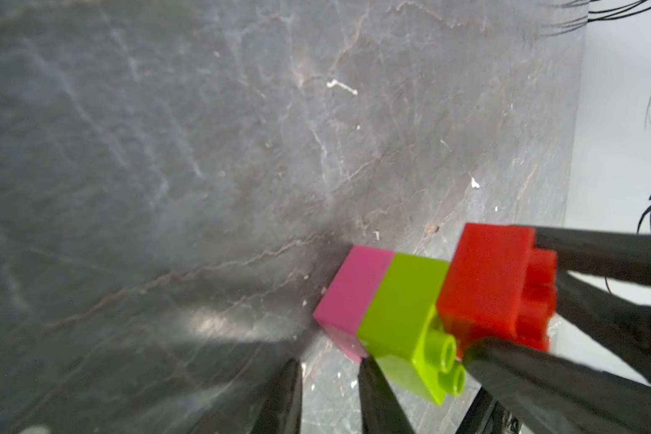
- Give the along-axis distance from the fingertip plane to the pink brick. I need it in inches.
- Approx. 0.5 inches.
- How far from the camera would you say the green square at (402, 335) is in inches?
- Approx. 3.2 inches.
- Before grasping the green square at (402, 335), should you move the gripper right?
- Yep.
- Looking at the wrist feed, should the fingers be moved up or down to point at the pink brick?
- Up.
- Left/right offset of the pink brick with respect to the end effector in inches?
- Right 0.2 inches.
